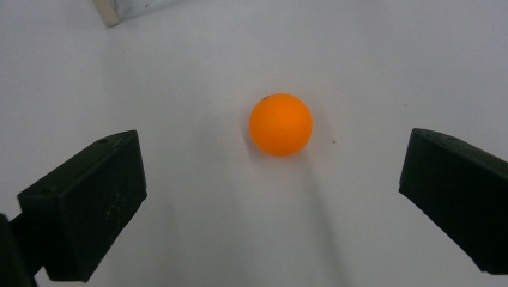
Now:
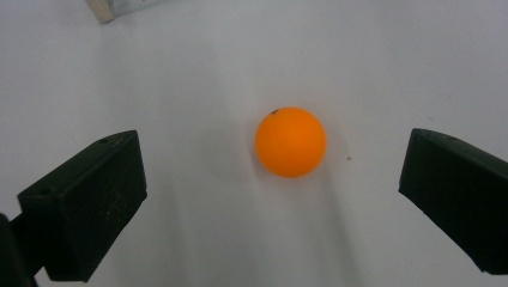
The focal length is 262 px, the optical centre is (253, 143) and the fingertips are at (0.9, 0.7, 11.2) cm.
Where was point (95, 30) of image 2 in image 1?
[101, 33]
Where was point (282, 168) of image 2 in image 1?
[273, 147]
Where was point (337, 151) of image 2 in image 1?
[323, 134]
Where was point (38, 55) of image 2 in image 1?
[46, 56]
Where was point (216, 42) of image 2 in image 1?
[212, 41]
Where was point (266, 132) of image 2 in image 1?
[259, 116]
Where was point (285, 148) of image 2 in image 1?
[276, 128]
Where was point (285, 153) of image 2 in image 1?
[276, 133]
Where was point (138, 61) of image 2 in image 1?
[141, 60]
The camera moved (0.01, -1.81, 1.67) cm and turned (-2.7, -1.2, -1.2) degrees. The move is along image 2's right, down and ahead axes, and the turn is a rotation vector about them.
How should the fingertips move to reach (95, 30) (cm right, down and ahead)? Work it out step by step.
In image 1: (101, 33)
Lens distortion: small
Corrected for the turn = (101, 33) rotated by (2.7, 1.2, 1.2) degrees = (108, 16)
Parallax in y = 16 - 30 = -14 px
Pixels from centre = 16 - 143 = -127 px
Depth = (focal length * move down - pixels from centre * move ahead) / parallax = (262 * (-1.81) - (-127) * 1.67) / (-14) = (-474.22 - (-212.09)) / (-14) = -262.13 / (-14) = 18.7 cm
Right of the camera ~ -11.5 cm
Down from the camera ~ -8.2 cm
Offset = (right, down, depth) - fingertips = (-11.5, -8.2, 18.7) - (0.9, 0.7, 11.2) = (-12.4, -8.9, 7.5) cm
Would closing now pinch that exact spot? no
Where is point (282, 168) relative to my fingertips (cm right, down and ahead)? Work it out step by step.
In image 1: (273, 147)
Lens distortion: small
Corrected for the turn = (273, 147) rotated by (2.7, 1.2, 1.2) degrees = (279, 135)
Parallax in y = 135 - 168 = -33 px
Pixels from centre = 135 - 143 = -8 px
Depth = (focal length * move down - pixels from centre * move ahead) / parallax = (262 * (-1.81) - (-8) * 1.67) / (-33) = (-474.22 - (-13.36)) / (-33) = -460.86 / (-33) = 14.0 cm
Right of the camera = (x - centre x) * depth / focal length = (282 - 253) * 14.0 / 262 = 1.5 cm
Down from the camera = (y - centre y) * depth / focal length = (168 - 143) * 14.0 / 262 = 1.3 cm
Offset = (right, down, depth) - fingertips = (1.5, 1.3, 14.0) - (0.9, 0.7, 11.2) = (0.6, 0.6, 2.8) cm
Would closing now pinch that exact spot? no
